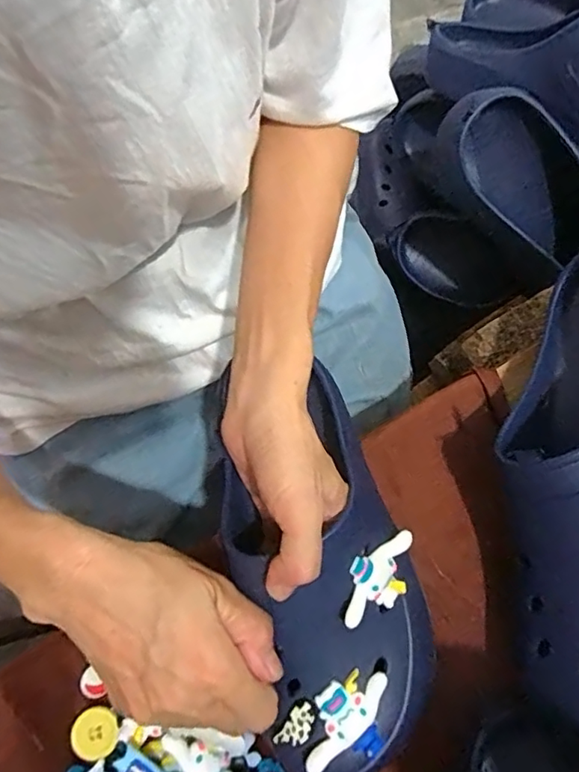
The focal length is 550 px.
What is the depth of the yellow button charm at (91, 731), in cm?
34.3
